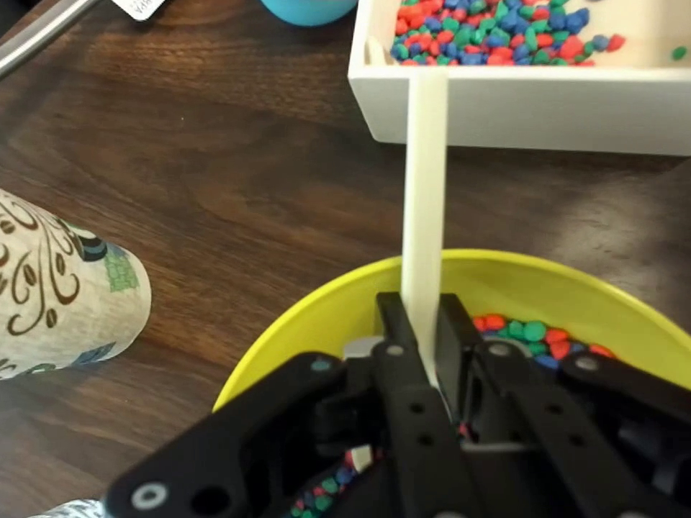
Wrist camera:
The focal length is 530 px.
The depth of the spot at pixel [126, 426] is 25.4 centimetres.
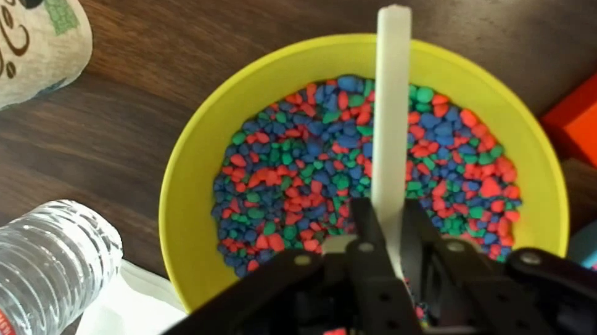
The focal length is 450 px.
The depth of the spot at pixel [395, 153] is 15.3 centimetres.
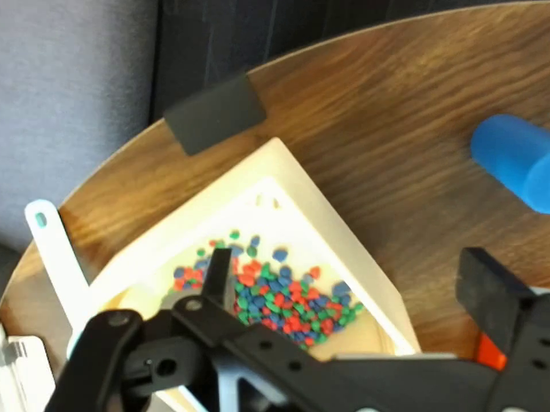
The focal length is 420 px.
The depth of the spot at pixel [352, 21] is 113.1 centimetres.
